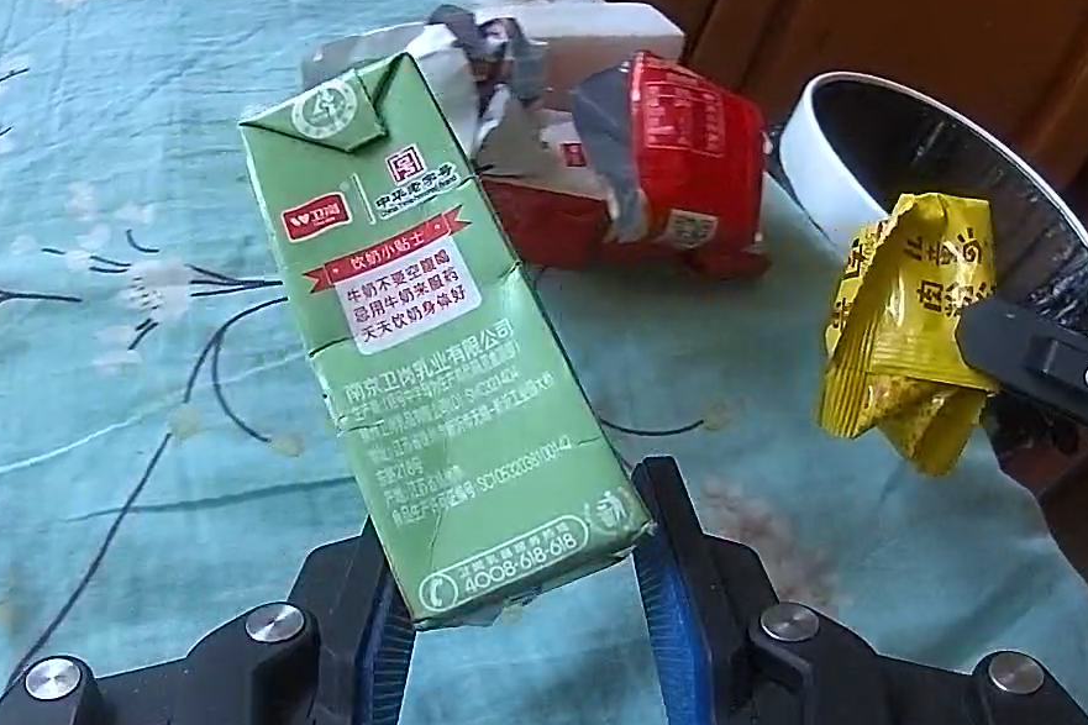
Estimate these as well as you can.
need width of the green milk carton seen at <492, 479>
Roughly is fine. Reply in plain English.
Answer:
About 3cm.
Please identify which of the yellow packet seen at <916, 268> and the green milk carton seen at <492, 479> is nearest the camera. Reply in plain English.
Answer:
The green milk carton is closer to the camera.
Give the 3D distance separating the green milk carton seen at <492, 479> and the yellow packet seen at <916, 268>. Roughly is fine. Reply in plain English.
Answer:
It's about 13cm.
